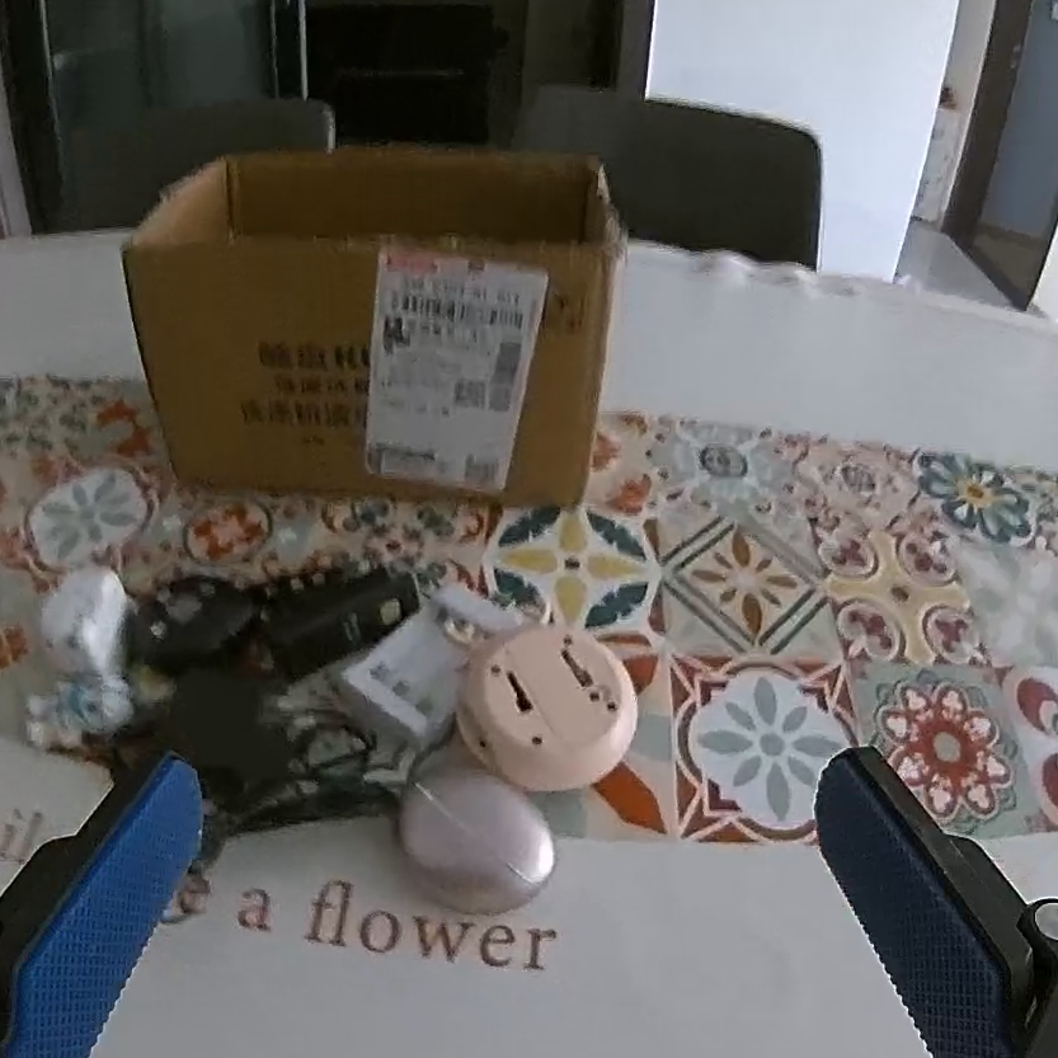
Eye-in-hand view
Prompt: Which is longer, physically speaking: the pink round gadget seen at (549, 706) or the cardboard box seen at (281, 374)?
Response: the cardboard box

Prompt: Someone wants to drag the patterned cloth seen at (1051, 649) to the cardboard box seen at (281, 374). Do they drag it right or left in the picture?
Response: left

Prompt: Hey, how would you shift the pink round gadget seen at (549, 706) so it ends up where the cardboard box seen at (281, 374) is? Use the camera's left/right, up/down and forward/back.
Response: 12.9 cm to the left, then 14.7 cm up, then 7.6 cm forward

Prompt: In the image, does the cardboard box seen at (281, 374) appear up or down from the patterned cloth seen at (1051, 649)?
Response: up

